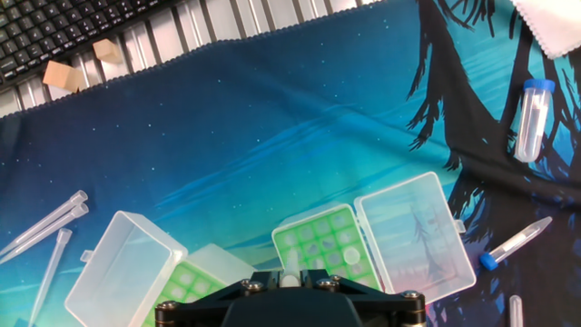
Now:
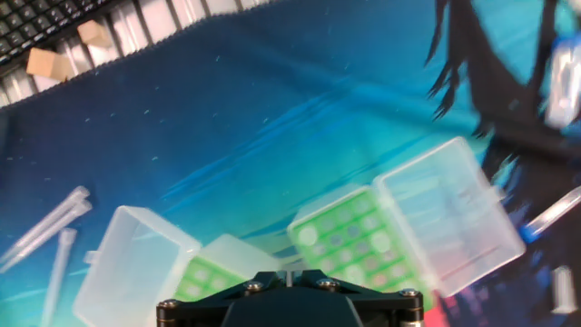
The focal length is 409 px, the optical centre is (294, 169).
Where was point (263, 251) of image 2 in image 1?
[245, 261]
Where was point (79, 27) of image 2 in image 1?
[94, 44]
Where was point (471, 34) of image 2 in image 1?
[448, 76]
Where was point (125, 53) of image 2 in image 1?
[135, 69]
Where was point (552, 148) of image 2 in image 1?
[516, 183]
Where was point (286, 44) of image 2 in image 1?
[281, 73]
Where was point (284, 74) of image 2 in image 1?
[278, 100]
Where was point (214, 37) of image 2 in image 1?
[217, 62]
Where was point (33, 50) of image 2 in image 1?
[50, 62]
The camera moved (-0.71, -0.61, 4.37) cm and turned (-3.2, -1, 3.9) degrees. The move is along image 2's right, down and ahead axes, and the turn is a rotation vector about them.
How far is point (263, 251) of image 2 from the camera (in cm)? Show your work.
In image 1: (245, 261)
Lens distortion: small
With the camera's turn undone = (245, 261) rotated by (3.2, 1, -3.9) degrees = (258, 240)
Shift in y = 240 − 251 = -11 px
Pixels from centre = 240 − 169 = 71 px
Depth = (focal length × move down − pixels from centre × move ahead) ÷ shift = (409 × (-0.61) − 71 × 4.37) ÷ (-11) = (-249.49 − 310.27) ÷ (-11) = -559.76 ÷ (-11) = 50.9 cm
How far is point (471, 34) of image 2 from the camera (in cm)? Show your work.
In image 1: (448, 76)
Lens distortion: small
With the camera's turn undone = (448, 76) rotated by (3.2, 1, -3.9) degrees = (451, 40)
Shift in x = 451 − 471 = -20 px
Pixels from centre = 451 − 294 = 157 px
Depth = (focal length × move right − pixels from centre × move ahead) ÷ shift = (409 × (-0.71) − 157 × 4.37) ÷ (-20) = (-290.39 − 686.09) ÷ (-20) = -976.48 ÷ (-20) = 48.8 cm
